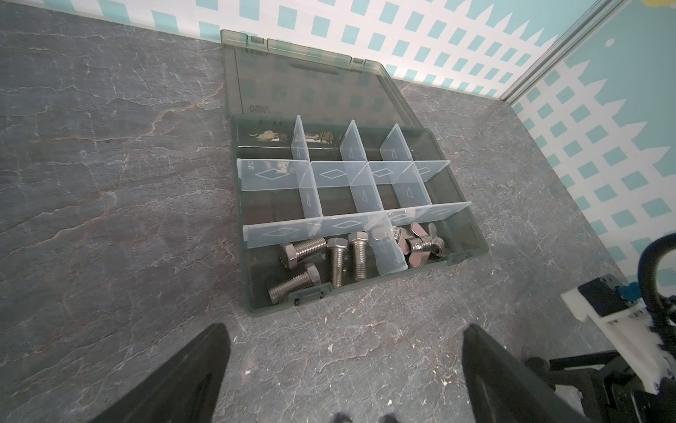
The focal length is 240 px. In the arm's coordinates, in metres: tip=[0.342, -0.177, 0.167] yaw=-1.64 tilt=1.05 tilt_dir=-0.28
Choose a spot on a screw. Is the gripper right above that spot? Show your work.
Screw: at (294, 253)
Spot straight below the gripper: (281, 351)
Gap right in the picture: about -0.001 m
Gap up in the picture: about 0.079 m
Picture right, in the arm's axes = (cos(yaw), sin(yaw)) = (cos(-1.64), sin(-1.64)) = (-0.069, -0.998)
Picture up, in the arm's axes = (-sin(yaw), cos(yaw)) = (0.998, -0.069)
Move = gap right * picture right + gap up * picture up = -0.001 * (-0.069, -0.998) + 0.079 * (0.998, -0.069) = (0.079, -0.004) m
Target = tip + move = (0.342, -0.177) + (0.079, -0.004) = (0.421, -0.181) m
Distance to move = sqrt(0.079^2 + (-0.004)^2) = 0.079 m
Lined up (within 0.02 m)? 0.079 >= 0.02, so no
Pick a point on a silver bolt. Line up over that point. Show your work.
Silver bolt: at (308, 278)
Spot straight below the gripper: (281, 351)
Gap right in the picture: about 0.016 m
Gap up in the picture: about 0.058 m
Picture right, in the arm's axes = (cos(yaw), sin(yaw)) = (cos(-1.64), sin(-1.64)) = (-0.069, -0.998)
Picture up, in the arm's axes = (-sin(yaw), cos(yaw)) = (0.998, -0.069)
Move = gap right * picture right + gap up * picture up = 0.016 * (-0.069, -0.998) + 0.058 * (0.998, -0.069) = (0.057, -0.020) m
Target = tip + move = (0.342, -0.177) + (0.057, -0.020) = (0.399, -0.197) m
Distance to move = sqrt(0.057^2 + (-0.020)^2) = 0.060 m
Lined up before the move (within 0.02 m)? 0.060 >= 0.02, so no
